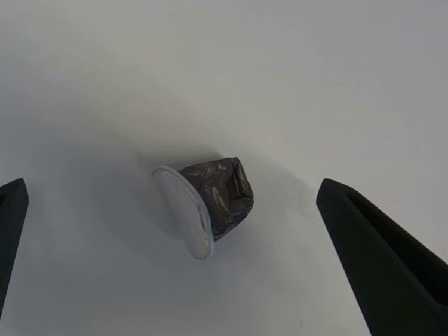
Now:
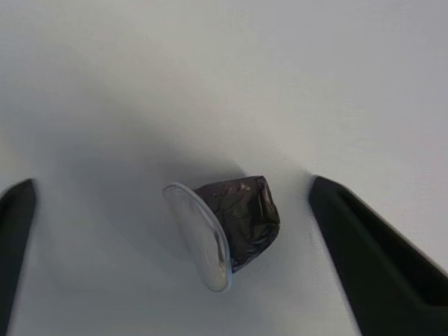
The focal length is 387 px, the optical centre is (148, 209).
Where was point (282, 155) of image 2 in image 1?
[254, 140]
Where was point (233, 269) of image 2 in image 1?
[215, 238]
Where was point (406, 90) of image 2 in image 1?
[358, 79]
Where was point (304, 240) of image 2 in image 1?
[278, 214]
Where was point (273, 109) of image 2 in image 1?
[244, 100]
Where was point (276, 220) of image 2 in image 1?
[251, 195]
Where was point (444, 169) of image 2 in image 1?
[395, 146]
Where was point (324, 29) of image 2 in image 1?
[285, 29]
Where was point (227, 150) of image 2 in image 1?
[206, 138]
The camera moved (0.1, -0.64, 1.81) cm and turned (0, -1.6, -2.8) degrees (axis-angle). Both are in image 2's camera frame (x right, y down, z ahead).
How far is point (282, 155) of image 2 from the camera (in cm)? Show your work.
Same point in image 1: (254, 140)
Lens distortion: small
Without the rotation = (254, 140) rotated by (0, 1.6, 2.8) degrees = (269, 145)
Shift in x = 269 - 282 = -13 px
Pixels from centre = 269 - 148 = 121 px
Depth = (focal length * move right - pixels from centre * move ahead) / shift = (387 * 0.1 - 121 * 1.81) / (-13) = (38.7 - 219.01) / (-13) = -180.31 / (-13) = 13.9 cm
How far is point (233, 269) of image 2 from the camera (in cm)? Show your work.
Same point in image 1: (215, 238)
Lens distortion: small
Without the rotation = (215, 238) rotated by (0, 1.6, 2.8) degrees = (225, 242)
Shift in y = 242 - 269 = -27 px
Pixels from centre = 242 - 209 = 33 px
Depth = (focal length * move down - pixels from centre * move ahead) / shift = (387 * (-0.64) - 33 * 1.81) / (-27) = (-247.68 - 59.73) / (-27) = -307.41 / (-27) = 11.4 cm
